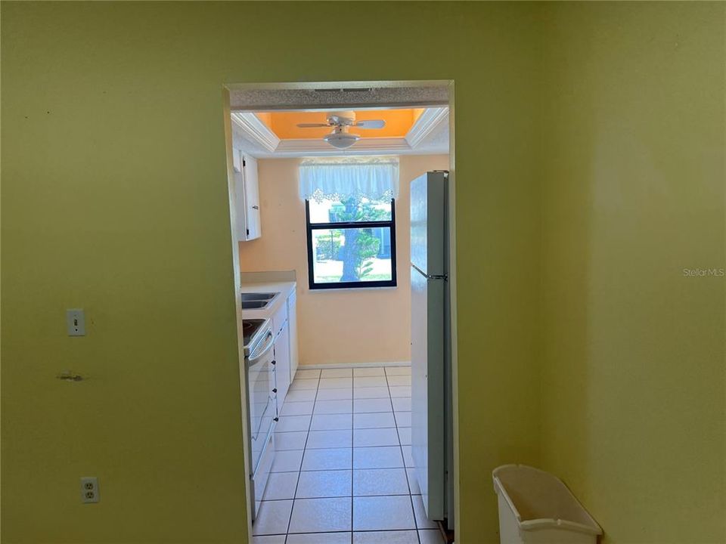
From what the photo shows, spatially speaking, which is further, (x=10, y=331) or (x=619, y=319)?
(x=10, y=331)

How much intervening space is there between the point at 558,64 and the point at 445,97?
2.37 feet

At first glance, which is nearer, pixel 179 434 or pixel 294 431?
pixel 179 434

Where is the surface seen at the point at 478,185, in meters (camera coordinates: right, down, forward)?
(0.43, -0.33, 1.63)

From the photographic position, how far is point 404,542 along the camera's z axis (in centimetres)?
205

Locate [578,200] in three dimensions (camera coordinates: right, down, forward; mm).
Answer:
(702, -232, 1405)

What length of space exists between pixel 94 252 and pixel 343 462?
6.35ft

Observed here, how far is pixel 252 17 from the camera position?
155cm

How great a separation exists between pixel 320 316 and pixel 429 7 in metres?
3.40

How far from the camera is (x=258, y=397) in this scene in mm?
2416

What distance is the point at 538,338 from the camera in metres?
1.70

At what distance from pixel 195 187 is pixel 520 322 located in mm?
1347

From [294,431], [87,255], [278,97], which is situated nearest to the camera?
[87,255]

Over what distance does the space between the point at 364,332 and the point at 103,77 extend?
3.45 m

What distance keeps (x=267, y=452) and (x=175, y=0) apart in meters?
2.33

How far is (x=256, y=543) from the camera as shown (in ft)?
6.84

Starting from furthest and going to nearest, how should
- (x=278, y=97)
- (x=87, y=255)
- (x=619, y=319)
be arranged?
(x=278, y=97) → (x=87, y=255) → (x=619, y=319)

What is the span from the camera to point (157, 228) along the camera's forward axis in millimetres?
1633

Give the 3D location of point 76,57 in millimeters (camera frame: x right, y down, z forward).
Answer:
(-1029, -768, 1549)

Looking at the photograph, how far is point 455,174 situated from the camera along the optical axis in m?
1.63

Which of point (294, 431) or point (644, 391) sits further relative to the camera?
point (294, 431)

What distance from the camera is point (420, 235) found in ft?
6.79

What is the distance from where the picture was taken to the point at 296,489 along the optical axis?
8.21ft
